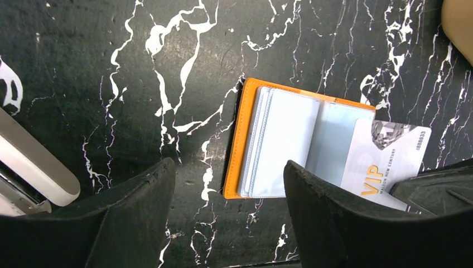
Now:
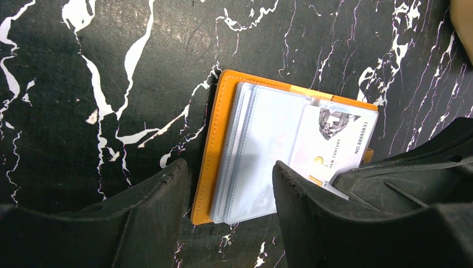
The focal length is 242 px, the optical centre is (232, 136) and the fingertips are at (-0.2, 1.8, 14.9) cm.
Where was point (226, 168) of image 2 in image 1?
[249, 155]
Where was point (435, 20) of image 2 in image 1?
[429, 34]
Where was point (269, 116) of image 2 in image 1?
[283, 112]
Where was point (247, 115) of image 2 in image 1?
[265, 113]
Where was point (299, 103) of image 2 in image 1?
[308, 103]
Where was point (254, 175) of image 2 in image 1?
[273, 160]
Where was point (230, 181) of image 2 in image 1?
[253, 163]
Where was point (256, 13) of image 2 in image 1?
[271, 37]
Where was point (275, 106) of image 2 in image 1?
[287, 104]
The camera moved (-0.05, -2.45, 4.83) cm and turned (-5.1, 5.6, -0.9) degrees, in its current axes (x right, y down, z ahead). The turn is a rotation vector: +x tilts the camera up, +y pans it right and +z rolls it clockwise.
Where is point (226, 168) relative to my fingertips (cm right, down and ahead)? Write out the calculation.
In image 1: (249, 155)
Lens distortion: small
With the camera's turn undone = (249, 155) rotated by (5.1, -5.6, 0.9) degrees = (225, 133)
Shift in y = 133 − 168 = -35 px
Pixels from centre = 133 − 136 = -3 px
Depth = (focal length × move down − pixels from centre × move ahead) ÷ shift = (242 × (-2.45) − (-3) × 4.83) ÷ (-35) = (-592.9 − (-14.49)) ÷ (-35) = -578.41 ÷ (-35) = 16.5 cm
Right of the camera = (x − centre x) × depth ÷ focal length = (226 − 232) × 16.5 ÷ 242 = -0.4 cm
Down from the camera = (y − centre y) × depth ÷ focal length = (168 − 136) × 16.5 ÷ 242 = 2.2 cm
From the fingertips = (right, down, depth) − fingertips = (-0.4, 2.2, 16.5) − (-0.2, 1.8, 14.9) = (-0.2, 0.4, 1.6) cm
Between the fingers? maybe
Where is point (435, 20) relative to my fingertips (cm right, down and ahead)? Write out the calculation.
In image 1: (429, 34)
Lens distortion: small
With the camera's turn undone = (429, 34) rotated by (5.1, -5.6, 0.9) degrees = (401, 19)
Shift in x = 401 − 435 = -34 px
Pixels from centre = 401 − 232 = 169 px
Depth = (focal length × move right − pixels from centre × move ahead) ÷ shift = (242 × (-0.05) − 169 × 4.83) ÷ (-34) = (-12.1 − 816.27) ÷ (-34) = -828.37 ÷ (-34) = 24.4 cm
Right of the camera ≈ 20.8 cm
Down from the camera ≈ -11.8 cm
From the fingertips = (right, down, depth) − fingertips = (20.8, -11.8, 24.4) − (-0.2, 1.8, 14.9) = (21.0, -13.6, 9.5) cm
Between the fingers? no
